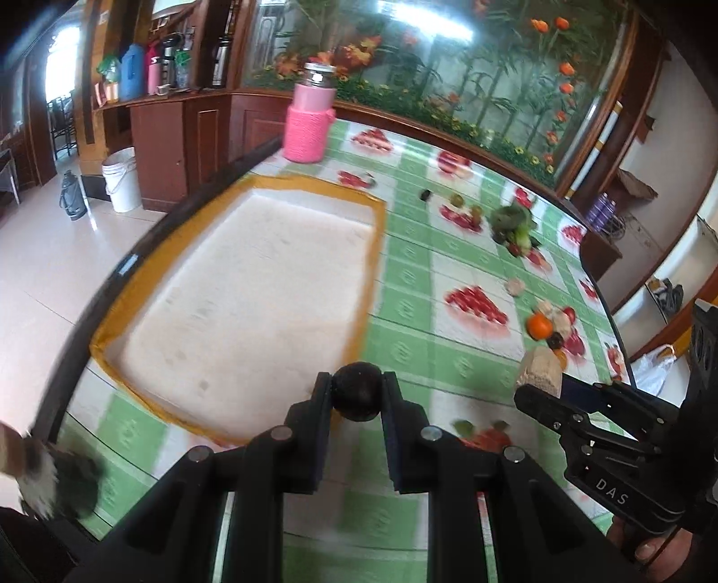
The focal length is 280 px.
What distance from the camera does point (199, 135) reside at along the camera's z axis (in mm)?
1010

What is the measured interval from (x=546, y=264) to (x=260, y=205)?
20.93 inches

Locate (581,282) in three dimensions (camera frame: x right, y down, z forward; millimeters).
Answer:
(526, -61, 478)

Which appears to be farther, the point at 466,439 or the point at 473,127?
the point at 473,127

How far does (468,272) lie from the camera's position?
345mm

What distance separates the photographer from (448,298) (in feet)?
0.99

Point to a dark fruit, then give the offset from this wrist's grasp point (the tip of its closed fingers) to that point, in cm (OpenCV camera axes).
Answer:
(357, 397), offset (0.1, 0.1, -2.2)

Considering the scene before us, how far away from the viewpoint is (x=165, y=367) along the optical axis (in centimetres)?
17.5

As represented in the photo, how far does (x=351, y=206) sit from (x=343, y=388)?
265mm

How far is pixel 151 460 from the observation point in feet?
0.43

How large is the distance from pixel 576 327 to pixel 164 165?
176.6cm

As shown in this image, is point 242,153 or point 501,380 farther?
point 242,153

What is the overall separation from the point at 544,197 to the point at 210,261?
152.8 cm

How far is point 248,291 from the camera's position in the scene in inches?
9.45

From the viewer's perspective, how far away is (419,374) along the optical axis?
9.17 inches

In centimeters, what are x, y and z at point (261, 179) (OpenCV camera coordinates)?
(-12.0, -16.8, 31.5)

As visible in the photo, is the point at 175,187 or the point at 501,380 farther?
the point at 175,187

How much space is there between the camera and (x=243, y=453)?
0.07m
